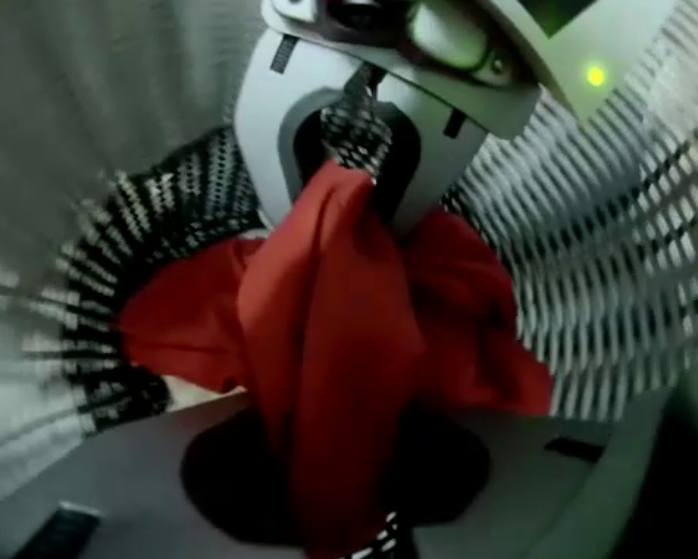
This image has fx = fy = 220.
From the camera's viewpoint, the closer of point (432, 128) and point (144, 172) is point (432, 128).
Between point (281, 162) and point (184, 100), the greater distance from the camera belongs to point (184, 100).
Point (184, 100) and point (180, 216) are 11cm apart.
